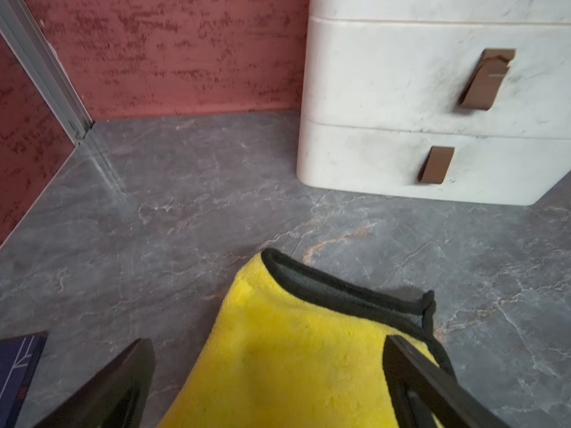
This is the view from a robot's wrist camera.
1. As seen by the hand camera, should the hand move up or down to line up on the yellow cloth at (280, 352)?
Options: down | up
down
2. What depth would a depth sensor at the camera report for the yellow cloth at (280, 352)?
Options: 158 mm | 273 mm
158 mm
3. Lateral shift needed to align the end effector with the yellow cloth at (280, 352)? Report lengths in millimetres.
Right by 8 mm
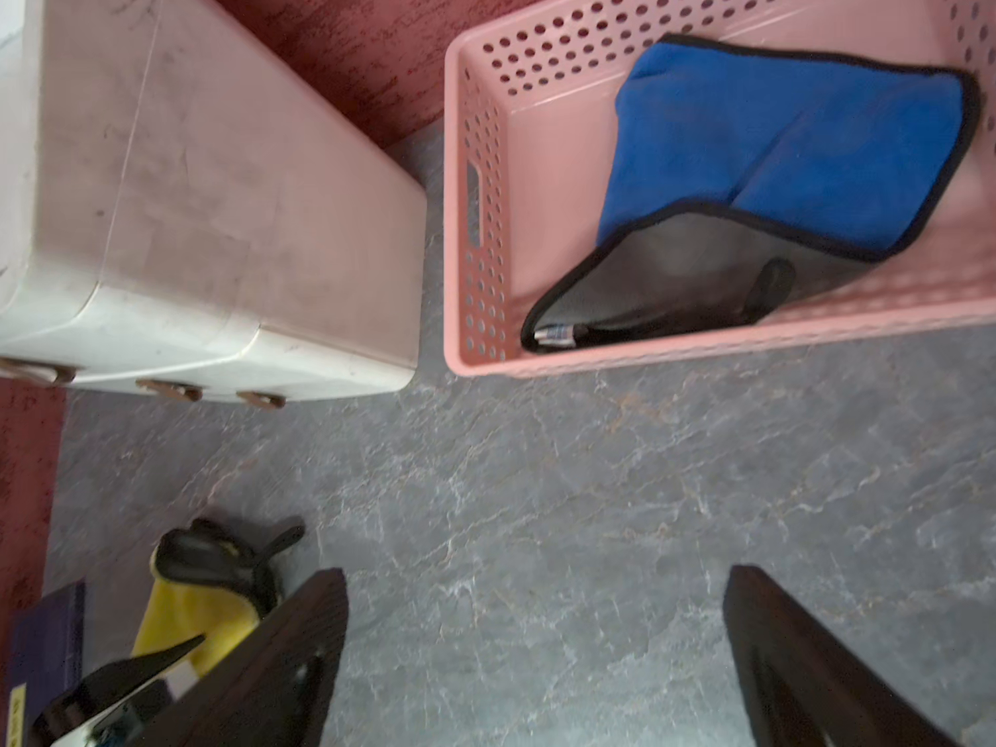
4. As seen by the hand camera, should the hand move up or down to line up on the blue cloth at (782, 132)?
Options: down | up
up
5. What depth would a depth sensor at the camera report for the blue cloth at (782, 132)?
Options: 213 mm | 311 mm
311 mm
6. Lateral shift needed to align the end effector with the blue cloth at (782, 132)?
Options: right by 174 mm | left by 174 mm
right by 174 mm
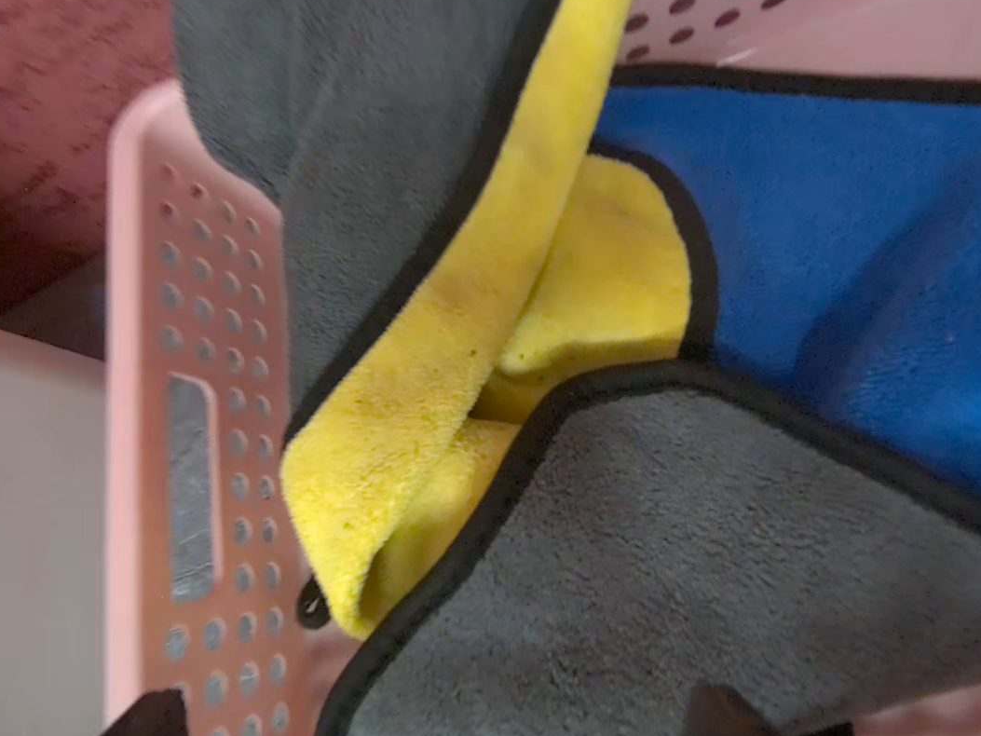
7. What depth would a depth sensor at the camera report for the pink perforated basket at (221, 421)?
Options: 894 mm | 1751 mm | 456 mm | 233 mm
233 mm
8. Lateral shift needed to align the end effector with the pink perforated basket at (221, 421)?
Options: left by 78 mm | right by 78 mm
left by 78 mm
